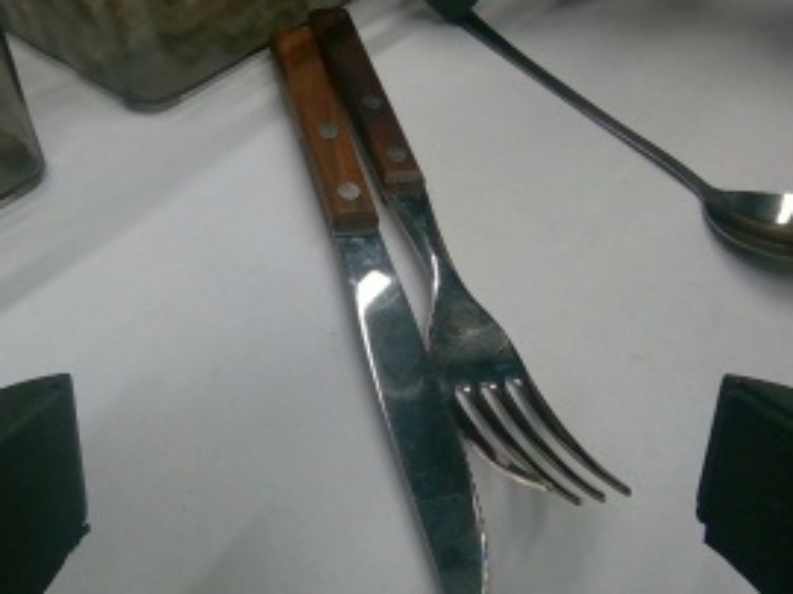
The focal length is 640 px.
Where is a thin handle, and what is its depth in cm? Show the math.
Position in the image: (315, 110)
Edge pixels: (299, 138), (347, 122)
Span in pixels = sqrt((347 - 299)^2 + (138 - 122)^2) = 51 px
True span: about 1.5 cm
Depth = focal length * true span / span in pixels = 640 * 1.5 / 51 = 18.8 cm
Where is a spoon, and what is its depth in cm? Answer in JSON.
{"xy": [791, 227], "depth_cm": 18.1}
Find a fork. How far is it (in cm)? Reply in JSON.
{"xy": [512, 424], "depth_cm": 14.4}
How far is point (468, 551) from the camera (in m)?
0.127
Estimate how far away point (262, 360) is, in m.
0.154
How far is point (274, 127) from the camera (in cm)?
20.7
